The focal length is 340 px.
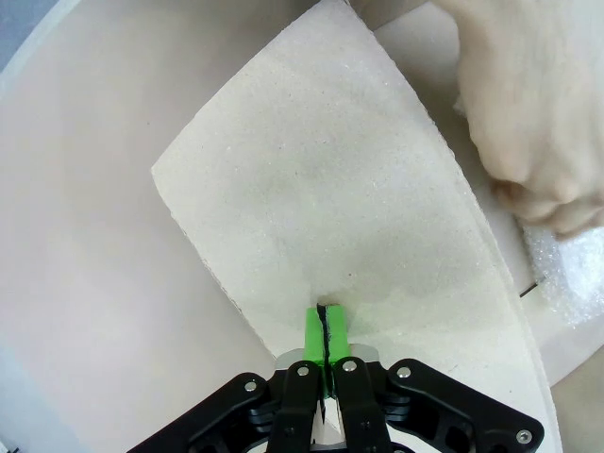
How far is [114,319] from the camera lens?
261mm

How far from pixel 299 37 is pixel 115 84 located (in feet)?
0.580

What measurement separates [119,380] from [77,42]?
0.309 metres

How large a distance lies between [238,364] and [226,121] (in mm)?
195

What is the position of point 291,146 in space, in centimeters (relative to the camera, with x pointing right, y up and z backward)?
(-0.3, 3.2, -13.1)

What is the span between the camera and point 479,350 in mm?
131

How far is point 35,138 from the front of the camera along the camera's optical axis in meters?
0.231

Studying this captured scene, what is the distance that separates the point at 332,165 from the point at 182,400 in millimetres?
260

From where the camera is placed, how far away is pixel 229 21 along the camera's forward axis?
0.200 meters

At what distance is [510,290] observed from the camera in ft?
0.388

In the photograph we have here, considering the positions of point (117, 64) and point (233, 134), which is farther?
point (117, 64)

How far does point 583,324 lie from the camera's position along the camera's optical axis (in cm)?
22.0

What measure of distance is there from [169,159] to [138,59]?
11.8cm

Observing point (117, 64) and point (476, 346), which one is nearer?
point (476, 346)

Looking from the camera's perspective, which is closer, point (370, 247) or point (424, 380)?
point (424, 380)

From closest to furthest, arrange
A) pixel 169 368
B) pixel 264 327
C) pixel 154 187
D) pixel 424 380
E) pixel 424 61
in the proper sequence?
pixel 424 380 < pixel 264 327 < pixel 424 61 < pixel 154 187 < pixel 169 368

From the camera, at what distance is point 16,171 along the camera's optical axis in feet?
0.788

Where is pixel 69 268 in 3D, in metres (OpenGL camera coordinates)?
(-0.204, -0.034, -0.255)

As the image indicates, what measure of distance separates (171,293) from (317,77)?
0.651ft

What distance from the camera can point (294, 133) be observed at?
12.9 cm

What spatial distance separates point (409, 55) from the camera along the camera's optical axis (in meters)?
0.193

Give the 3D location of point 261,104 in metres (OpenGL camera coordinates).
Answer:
(-0.015, 0.050, -0.129)

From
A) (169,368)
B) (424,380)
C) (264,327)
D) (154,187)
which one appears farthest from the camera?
(169,368)
